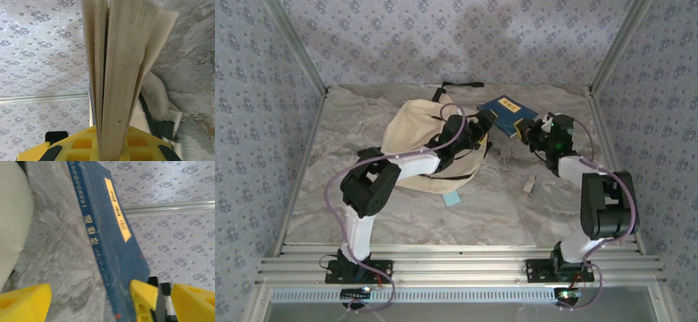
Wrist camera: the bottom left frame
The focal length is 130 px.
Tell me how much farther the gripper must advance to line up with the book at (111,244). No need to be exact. 2 inches.
